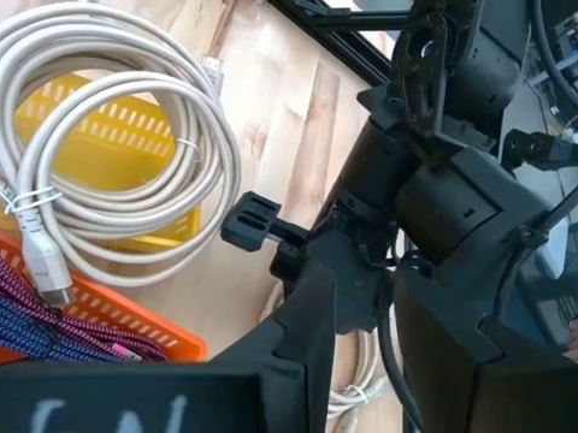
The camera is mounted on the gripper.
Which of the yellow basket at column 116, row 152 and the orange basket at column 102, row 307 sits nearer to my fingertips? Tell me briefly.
Nearer: the orange basket

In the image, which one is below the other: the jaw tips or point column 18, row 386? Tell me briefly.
Point column 18, row 386 appears below the jaw tips in the image.

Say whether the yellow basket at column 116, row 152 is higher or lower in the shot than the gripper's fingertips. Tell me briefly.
In the shot, the yellow basket at column 116, row 152 appears higher than the gripper's fingertips.

